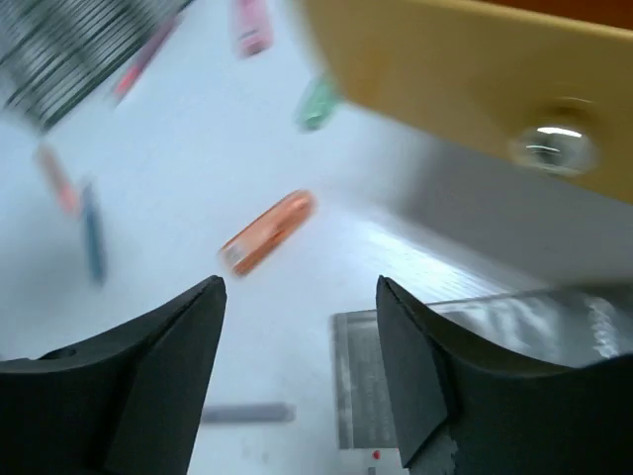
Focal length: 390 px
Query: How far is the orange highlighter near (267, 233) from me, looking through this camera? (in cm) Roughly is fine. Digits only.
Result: 30
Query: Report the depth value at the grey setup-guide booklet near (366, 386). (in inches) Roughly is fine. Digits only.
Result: 10
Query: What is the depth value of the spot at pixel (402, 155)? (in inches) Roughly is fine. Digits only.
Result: 12
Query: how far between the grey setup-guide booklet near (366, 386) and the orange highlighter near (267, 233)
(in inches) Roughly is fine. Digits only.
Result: 5
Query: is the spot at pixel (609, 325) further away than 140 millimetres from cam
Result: Yes.
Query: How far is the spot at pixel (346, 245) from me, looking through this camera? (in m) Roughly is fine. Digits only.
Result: 0.29
